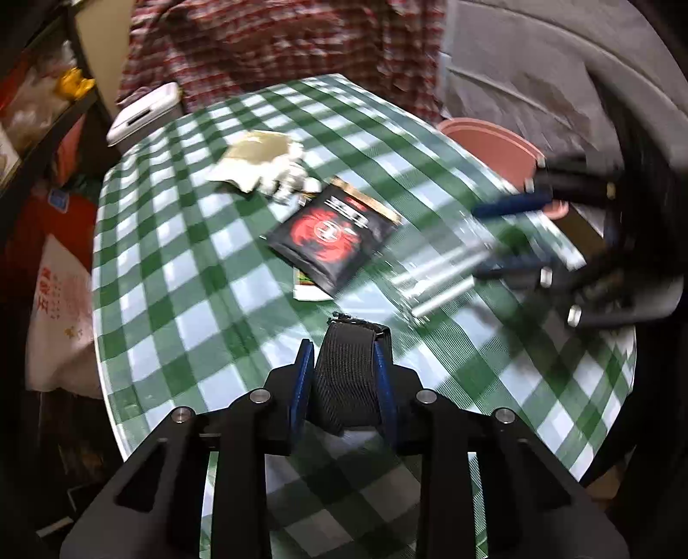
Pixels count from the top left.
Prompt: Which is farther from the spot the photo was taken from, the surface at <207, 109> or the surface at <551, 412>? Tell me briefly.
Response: The farther one is the surface at <207, 109>.

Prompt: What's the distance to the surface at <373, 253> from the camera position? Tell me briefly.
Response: Its depth is about 20.4 centimetres.

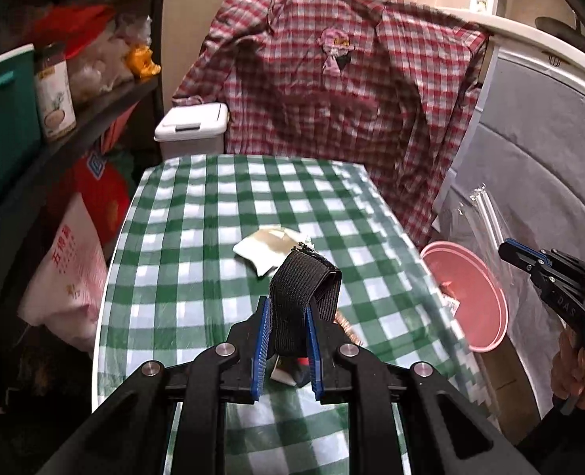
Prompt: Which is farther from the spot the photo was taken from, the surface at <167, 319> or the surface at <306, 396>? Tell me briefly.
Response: The farther one is the surface at <167, 319>.

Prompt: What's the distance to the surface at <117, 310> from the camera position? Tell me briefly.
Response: Its depth is about 22.5 centimetres.

